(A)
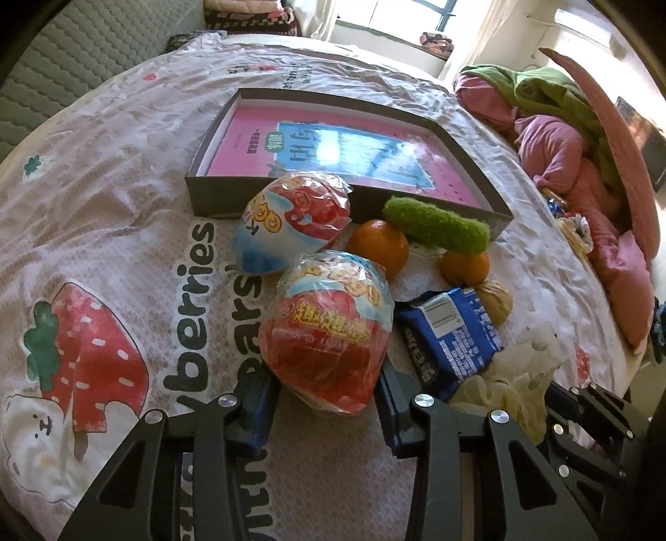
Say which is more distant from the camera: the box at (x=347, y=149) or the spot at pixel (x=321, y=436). The box at (x=347, y=149)
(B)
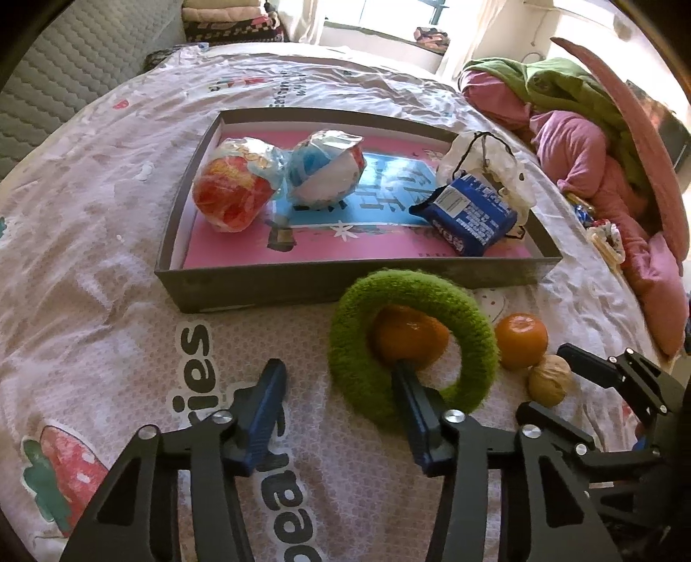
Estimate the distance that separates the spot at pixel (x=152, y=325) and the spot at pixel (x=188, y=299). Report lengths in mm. Around 29 mm
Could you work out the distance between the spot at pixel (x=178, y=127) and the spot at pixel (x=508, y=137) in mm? Around 776 mm
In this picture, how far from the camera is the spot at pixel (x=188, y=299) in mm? Around 124 mm
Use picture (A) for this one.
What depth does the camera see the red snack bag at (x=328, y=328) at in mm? Around 87 mm
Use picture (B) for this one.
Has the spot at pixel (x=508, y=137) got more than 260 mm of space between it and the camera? Yes
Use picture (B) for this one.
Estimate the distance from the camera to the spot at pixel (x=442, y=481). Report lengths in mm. Around 99 mm
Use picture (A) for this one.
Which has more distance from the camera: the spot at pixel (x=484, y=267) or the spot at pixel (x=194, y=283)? The spot at pixel (x=484, y=267)
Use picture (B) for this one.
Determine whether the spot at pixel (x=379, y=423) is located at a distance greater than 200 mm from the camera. No
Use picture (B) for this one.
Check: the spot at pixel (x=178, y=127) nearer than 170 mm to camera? No
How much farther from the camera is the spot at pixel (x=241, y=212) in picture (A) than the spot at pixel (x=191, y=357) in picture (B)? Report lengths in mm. 56 mm
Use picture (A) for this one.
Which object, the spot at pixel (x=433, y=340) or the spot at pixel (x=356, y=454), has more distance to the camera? The spot at pixel (x=433, y=340)
